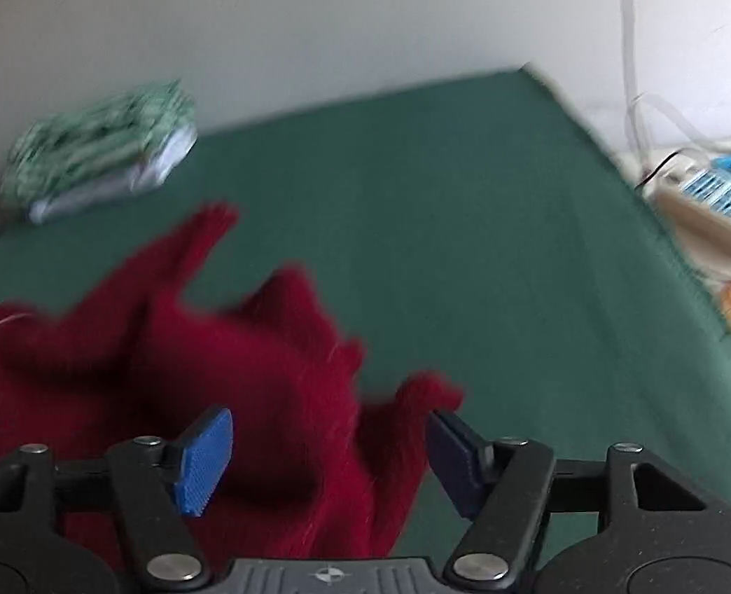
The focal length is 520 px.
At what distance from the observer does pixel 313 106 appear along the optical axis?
0.63 m

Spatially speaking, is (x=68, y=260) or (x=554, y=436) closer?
(x=554, y=436)

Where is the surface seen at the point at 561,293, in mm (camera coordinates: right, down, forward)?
(116, -2, 298)

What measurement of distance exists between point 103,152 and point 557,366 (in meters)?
0.50

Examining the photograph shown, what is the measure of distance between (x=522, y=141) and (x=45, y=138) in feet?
1.85

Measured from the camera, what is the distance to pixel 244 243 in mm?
427

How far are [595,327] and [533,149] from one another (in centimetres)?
20.7

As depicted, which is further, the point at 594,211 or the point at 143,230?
the point at 143,230

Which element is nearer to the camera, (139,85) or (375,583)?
(375,583)

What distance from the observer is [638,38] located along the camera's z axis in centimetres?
61.1

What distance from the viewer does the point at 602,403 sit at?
0.782ft

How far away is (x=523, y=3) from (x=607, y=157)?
13.00 inches

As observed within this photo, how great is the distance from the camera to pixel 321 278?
1.207 feet

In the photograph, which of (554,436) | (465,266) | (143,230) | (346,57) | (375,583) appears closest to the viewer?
(375,583)

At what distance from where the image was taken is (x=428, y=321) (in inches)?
12.25

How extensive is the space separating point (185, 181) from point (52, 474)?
53.0cm

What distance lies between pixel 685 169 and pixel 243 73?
0.56m

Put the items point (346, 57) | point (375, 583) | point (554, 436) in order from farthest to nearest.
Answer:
point (346, 57)
point (554, 436)
point (375, 583)

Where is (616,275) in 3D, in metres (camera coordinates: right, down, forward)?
(0.152, -0.013, 0.296)

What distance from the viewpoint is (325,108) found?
24.04 inches

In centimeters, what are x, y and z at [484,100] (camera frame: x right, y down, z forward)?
(12.7, -20.4, 51.9)

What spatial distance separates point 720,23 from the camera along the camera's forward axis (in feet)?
1.93

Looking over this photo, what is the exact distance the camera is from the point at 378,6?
58.2 centimetres
